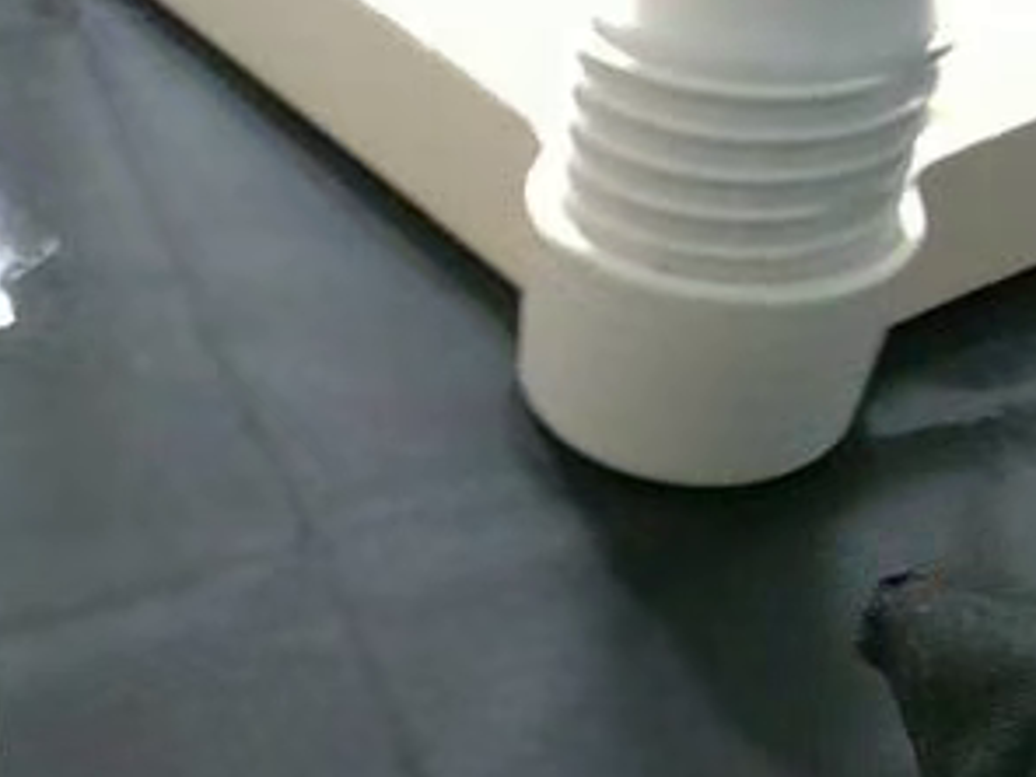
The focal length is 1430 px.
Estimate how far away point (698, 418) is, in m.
0.20
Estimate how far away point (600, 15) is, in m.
0.18
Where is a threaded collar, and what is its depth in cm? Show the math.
Position in the image: (754, 131)
Edge pixels: (554, 145), (906, 176)
Apparent size = sqrt((906 - 554)**2 + (176 - 145)**2) = 353 px
True size ~ 4.7 cm
Distance from the camera = focal length * true size / apparent size = 1430 * 4.7 / 353 = 19.0 cm
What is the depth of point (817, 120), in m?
0.17
